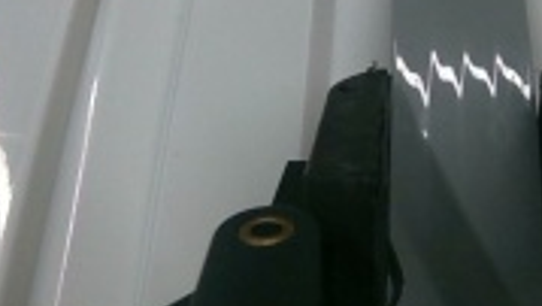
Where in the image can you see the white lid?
[146, 22]

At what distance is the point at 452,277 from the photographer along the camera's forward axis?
0.087 metres

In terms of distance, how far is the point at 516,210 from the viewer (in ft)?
0.293

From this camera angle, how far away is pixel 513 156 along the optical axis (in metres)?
0.091

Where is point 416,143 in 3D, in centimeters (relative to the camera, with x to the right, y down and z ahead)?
(2.1, -0.1, 9.3)

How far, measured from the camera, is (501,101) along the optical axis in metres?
0.093

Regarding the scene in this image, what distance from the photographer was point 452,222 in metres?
0.089

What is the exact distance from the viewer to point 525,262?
0.087 metres

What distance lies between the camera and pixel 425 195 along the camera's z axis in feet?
0.298

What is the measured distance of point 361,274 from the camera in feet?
0.244

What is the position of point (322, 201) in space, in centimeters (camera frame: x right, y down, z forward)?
(0.6, 0.5, 7.3)
